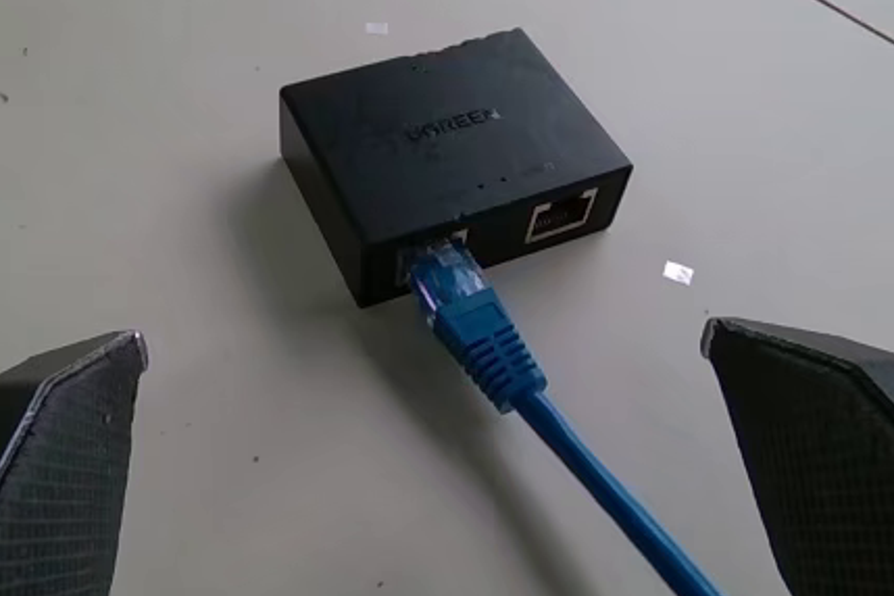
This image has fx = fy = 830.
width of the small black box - 2.3 inches.
